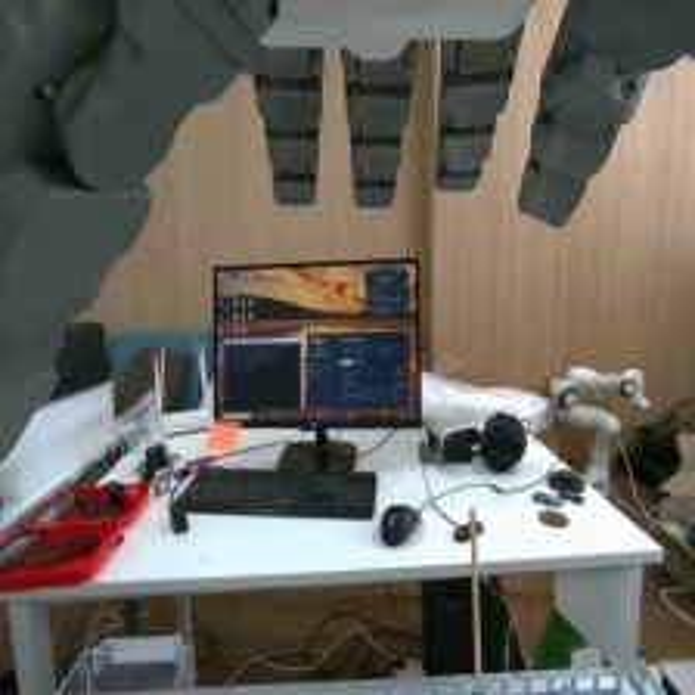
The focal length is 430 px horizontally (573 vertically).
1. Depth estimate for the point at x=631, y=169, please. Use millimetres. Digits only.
2568
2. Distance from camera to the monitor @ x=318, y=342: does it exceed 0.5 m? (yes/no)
Yes.
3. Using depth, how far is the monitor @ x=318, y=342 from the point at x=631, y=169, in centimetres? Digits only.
247.3
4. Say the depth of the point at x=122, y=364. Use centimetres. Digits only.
239.0
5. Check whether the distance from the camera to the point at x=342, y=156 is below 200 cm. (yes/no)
No.
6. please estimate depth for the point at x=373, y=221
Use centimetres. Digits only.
266.6
